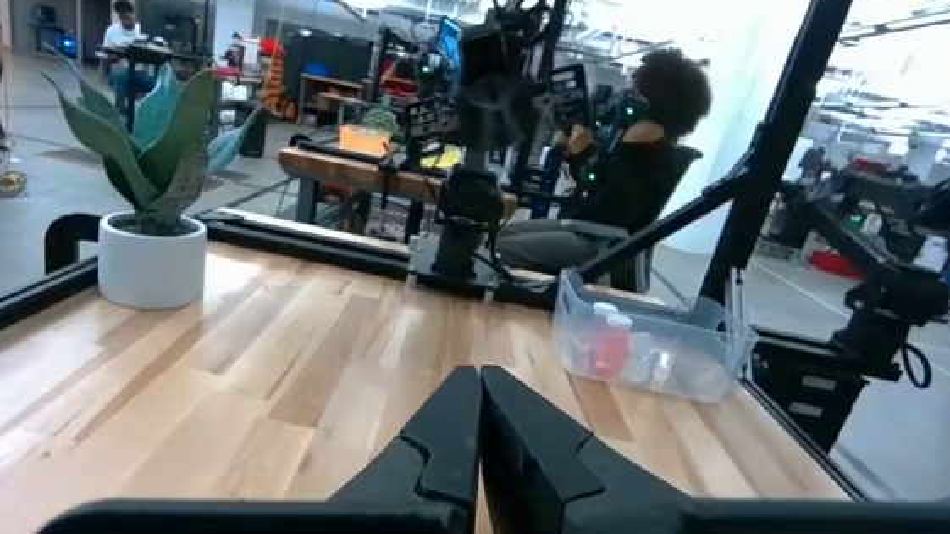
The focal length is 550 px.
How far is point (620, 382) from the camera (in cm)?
59.8
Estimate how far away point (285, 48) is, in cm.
470.7
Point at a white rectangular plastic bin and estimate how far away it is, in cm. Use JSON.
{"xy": [688, 358], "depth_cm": 59.8}
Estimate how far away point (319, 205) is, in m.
2.01
